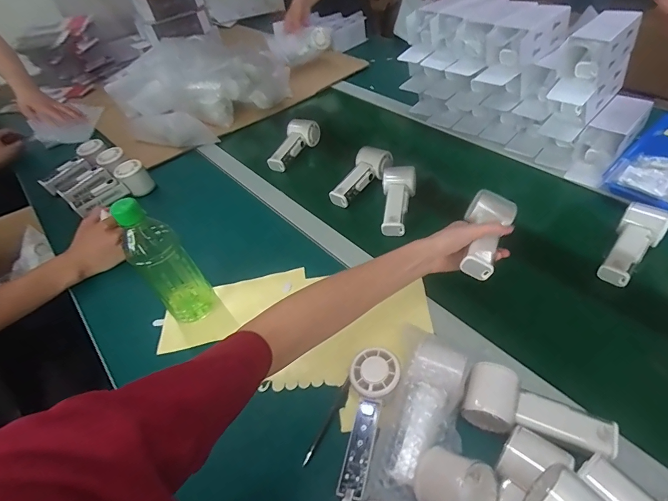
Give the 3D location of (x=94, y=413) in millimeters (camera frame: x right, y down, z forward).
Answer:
(-139, 96, 242)

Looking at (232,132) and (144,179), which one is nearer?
(144,179)

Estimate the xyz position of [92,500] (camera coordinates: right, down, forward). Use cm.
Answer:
(-12.2, 12.9, 21.2)

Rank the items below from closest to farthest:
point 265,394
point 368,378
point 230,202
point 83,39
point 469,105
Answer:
1. point 368,378
2. point 265,394
3. point 469,105
4. point 230,202
5. point 83,39

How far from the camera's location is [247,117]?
1062 millimetres

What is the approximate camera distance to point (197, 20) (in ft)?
4.43

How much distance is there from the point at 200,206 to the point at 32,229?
0.72m

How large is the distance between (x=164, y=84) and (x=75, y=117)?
0.26m

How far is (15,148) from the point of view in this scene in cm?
103.6

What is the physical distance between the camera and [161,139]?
95.6 centimetres

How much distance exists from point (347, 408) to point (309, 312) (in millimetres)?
144

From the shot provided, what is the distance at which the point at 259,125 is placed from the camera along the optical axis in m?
1.09

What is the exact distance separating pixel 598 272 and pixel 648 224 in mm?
111

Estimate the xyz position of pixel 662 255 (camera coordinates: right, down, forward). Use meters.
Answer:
(0.749, 0.013, 0.799)

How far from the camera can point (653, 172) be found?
0.60 m

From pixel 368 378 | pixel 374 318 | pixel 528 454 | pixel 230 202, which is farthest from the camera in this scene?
pixel 230 202

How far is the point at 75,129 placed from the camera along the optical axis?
3.719ft

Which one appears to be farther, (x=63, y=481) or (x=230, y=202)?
(x=230, y=202)

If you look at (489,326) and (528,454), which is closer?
(528,454)

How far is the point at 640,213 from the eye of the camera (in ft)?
1.76

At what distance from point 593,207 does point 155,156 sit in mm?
1016

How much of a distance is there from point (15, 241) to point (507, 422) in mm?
1589

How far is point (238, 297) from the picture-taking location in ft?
2.08
